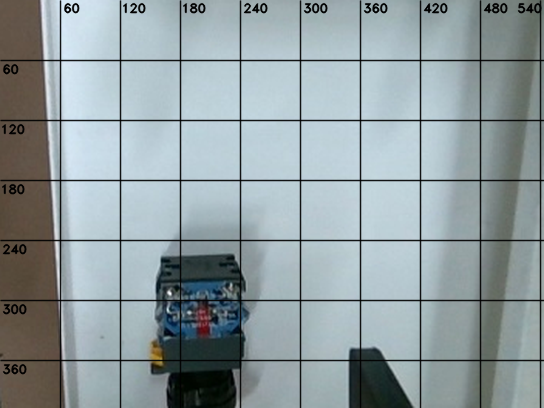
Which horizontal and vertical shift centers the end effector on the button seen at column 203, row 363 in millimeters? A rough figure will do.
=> 8 mm to the right, 38 mm down
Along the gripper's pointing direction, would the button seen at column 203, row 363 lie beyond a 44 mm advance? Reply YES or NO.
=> YES
